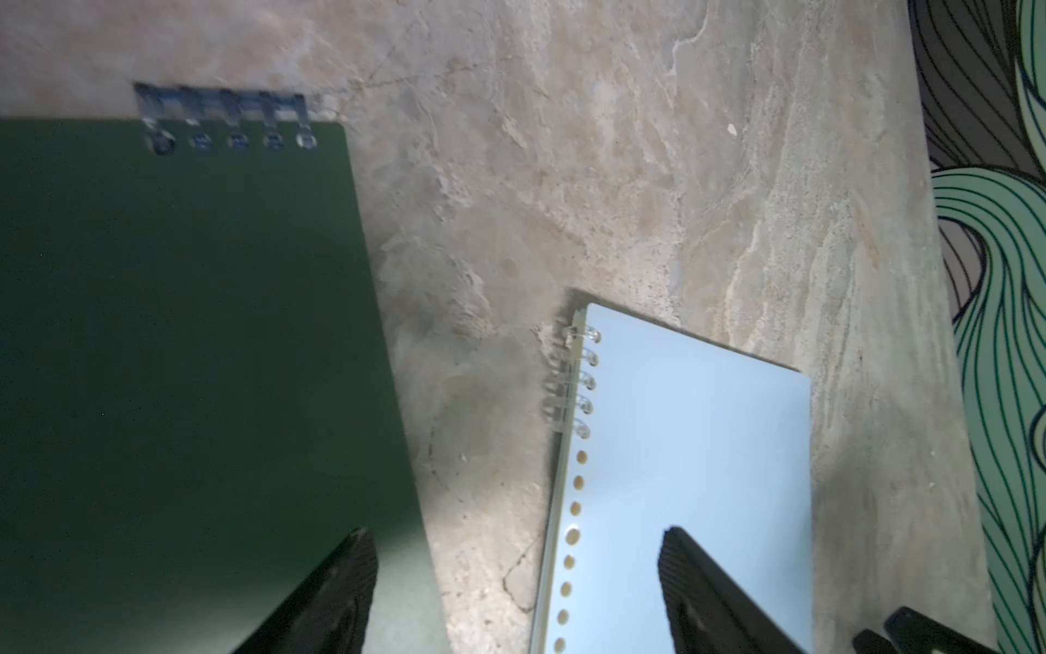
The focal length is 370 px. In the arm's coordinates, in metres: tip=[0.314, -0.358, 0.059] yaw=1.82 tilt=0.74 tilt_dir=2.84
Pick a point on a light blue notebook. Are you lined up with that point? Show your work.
Light blue notebook: at (688, 418)
Going straight down, the gripper lands at: (463, 494)
Error right in the picture ≈ 0.118 m
Error up in the picture ≈ 0.022 m
Picture right, in the arm's axes = (cos(yaw), sin(yaw)) = (cos(1.82), sin(1.82)) = (-0.247, 0.969)
Picture up, in the arm's axes = (-sin(yaw), cos(yaw)) = (-0.969, -0.247)
Move = error right × picture right + error up × picture up = 0.118 × (-0.247, 0.969) + 0.022 × (-0.969, -0.247) = (-0.050, 0.109) m
New position = tip + move = (0.314, -0.358) + (-0.050, 0.109) = (0.264, -0.249) m
Length of the move = √((-0.050)² + 0.109²) = 0.120 m
Lined up (within 0.02 m)? 0.120 ≥ 0.02, so no
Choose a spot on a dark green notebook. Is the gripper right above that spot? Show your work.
Dark green notebook: at (201, 430)
Going straight down, the gripper lands at: (463, 494)
Error right in the picture ≈ -0.078 m
Error up in the picture ≈ 0.025 m
Picture right, in the arm's axes = (cos(yaw), sin(yaw)) = (cos(1.82), sin(1.82)) = (-0.247, 0.969)
Picture up, in the arm's axes = (-sin(yaw), cos(yaw)) = (-0.969, -0.247)
Move = error right × picture right + error up × picture up = -0.078 × (-0.247, 0.969) + 0.025 × (-0.969, -0.247) = (-0.005, -0.082) m
New position = tip + move = (0.314, -0.358) + (-0.005, -0.082) = (0.309, -0.440) m
Length of the move = √((-0.005)² + (-0.082)²) = 0.082 m
Lined up (within 0.02 m)? 0.082 ≥ 0.02, so no
